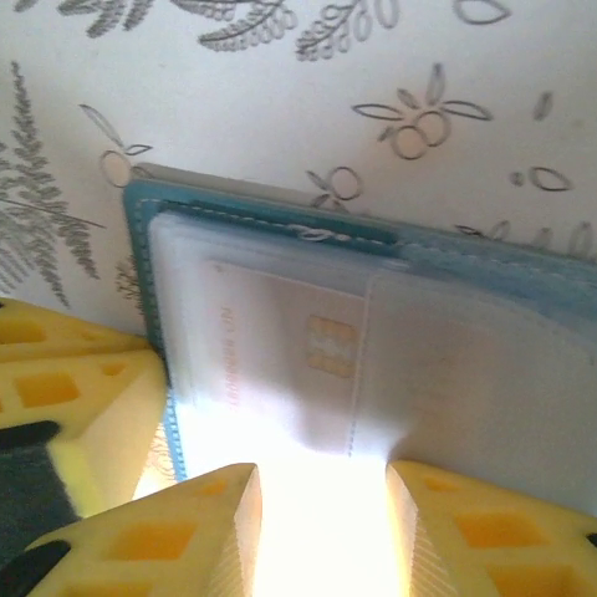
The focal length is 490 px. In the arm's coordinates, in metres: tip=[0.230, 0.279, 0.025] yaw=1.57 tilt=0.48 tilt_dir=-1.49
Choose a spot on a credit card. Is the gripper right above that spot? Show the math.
Credit card: pixel (280, 348)
Spot straight below the gripper: (348, 449)
Error right in the picture ≈ -0.015 m
Error up in the picture ≈ 0.021 m
Picture right, in the arm's axes = (cos(yaw), sin(yaw)) = (cos(1.57), sin(1.57)) = (0.001, 1.000)
Picture up, in the arm's axes = (-sin(yaw), cos(yaw)) = (-1.000, 0.001)
Move = error right * picture right + error up * picture up = -0.015 * (0.001, 1.000) + 0.021 * (-1.000, 0.001) = (-0.021, -0.015) m
New position = tip + move = (0.230, 0.279) + (-0.021, -0.015) = (0.209, 0.264) m
Length of the move = sqrt((-0.021)^2 + (-0.015)^2) = 0.026 m
Lined up (within 0.02 m)? 0.026 >= 0.02, so no
